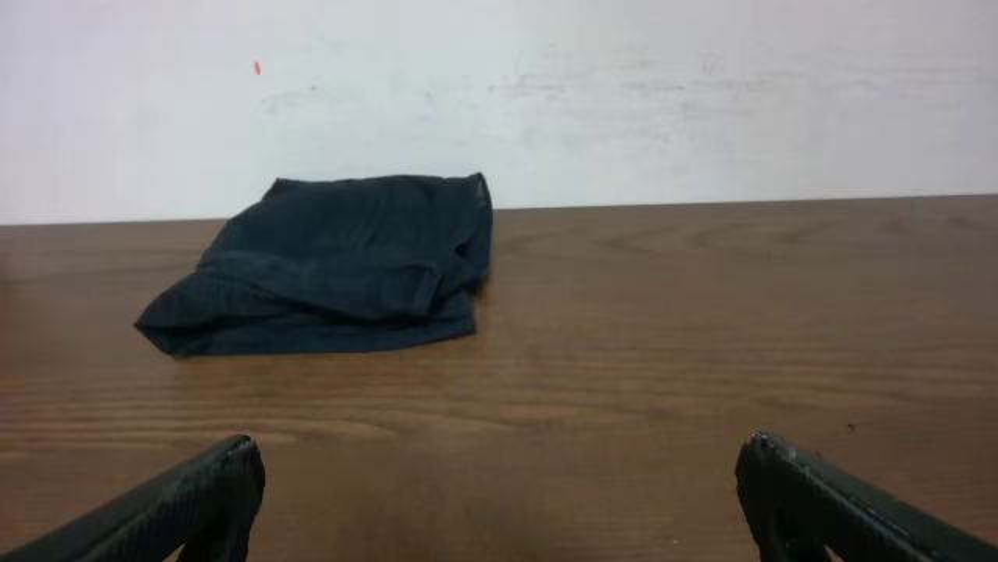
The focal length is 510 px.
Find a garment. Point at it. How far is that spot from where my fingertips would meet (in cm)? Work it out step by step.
Where the fingertips would meet: at (497, 461), depth ≈ 9.5 cm
Garment: at (345, 267), depth ≈ 40.7 cm
Ahead = object depth - fingertip depth = 40.7 - 9.5 = 31.2 cm
Right of the fingertips ≈ -12.6 cm
Down from the fingertips ≈ -4.5 cm
Straight-line distance = sqrt(ahead^2 + right^2 + down^2) = sqrt(31.2^2 + (-12.6)^2 + (-4.5)^2) = 33.9 cm
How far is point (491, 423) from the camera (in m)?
0.325
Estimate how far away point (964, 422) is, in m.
0.325
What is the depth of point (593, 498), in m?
0.278
